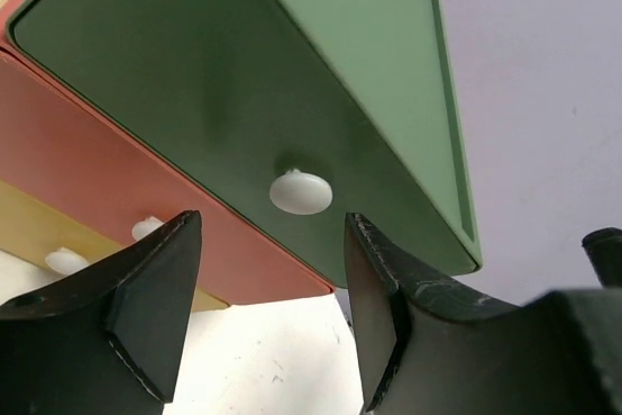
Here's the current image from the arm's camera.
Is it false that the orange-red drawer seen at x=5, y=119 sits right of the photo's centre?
yes
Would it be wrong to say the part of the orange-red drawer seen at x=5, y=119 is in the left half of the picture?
no
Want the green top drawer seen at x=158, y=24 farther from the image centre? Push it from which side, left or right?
right
